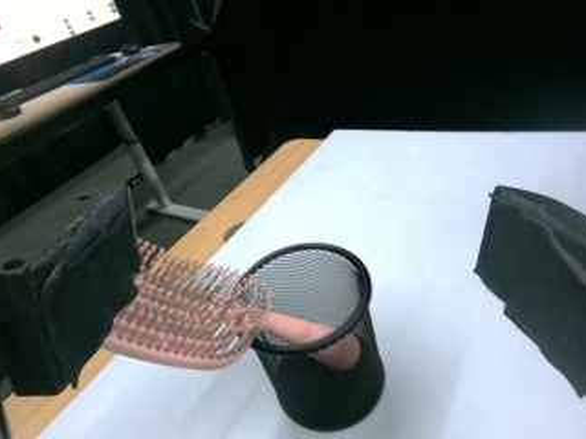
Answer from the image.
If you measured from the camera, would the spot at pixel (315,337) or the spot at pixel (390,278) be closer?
The spot at pixel (315,337)
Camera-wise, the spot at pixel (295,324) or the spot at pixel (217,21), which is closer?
The spot at pixel (295,324)
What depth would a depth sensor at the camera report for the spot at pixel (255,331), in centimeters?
22.0 cm
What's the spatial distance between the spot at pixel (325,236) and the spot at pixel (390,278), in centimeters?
9.8 cm
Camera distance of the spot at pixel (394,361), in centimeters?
30.3 cm
